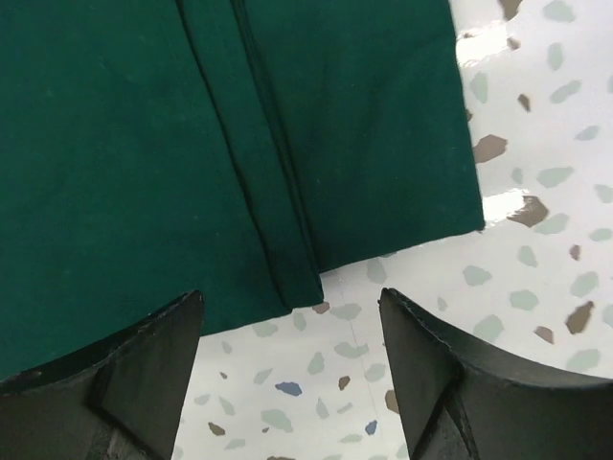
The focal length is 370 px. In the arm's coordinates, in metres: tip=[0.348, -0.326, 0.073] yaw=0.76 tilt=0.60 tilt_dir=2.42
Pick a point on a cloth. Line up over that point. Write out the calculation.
Cloth: pixel (217, 148)
Where the gripper would land: (298, 270)
Offset right in the picture ≈ -0.036 m
Offset up in the picture ≈ 0.056 m
Picture right, in the arm's axes = (cos(yaw), sin(yaw)) = (cos(0.76), sin(0.76)) = (0.725, 0.689)
Picture up, in the arm's axes = (-sin(yaw), cos(yaw)) = (-0.689, 0.725)
Move = offset right × picture right + offset up × picture up = -0.036 × (0.725, 0.689) + 0.056 × (-0.689, 0.725) = (-0.065, 0.016) m
Goal = tip + move = (0.348, -0.326) + (-0.065, 0.016) = (0.283, -0.310) m
Distance to move = √((-0.065)² + 0.016²) = 0.067 m
Lined up before moving (within 0.02 m)? 0.067 ≥ 0.02, so no
